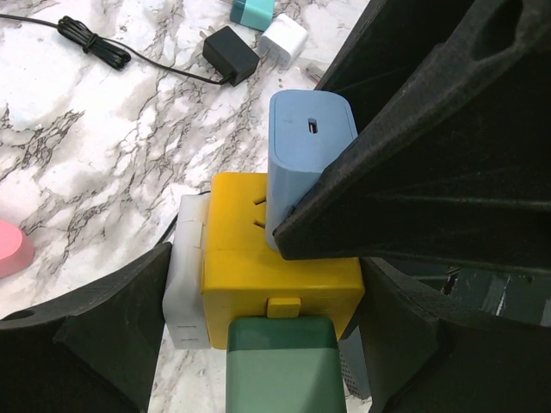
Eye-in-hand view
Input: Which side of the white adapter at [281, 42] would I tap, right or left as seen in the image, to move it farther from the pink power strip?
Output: left
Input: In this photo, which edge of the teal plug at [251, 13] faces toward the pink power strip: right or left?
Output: left
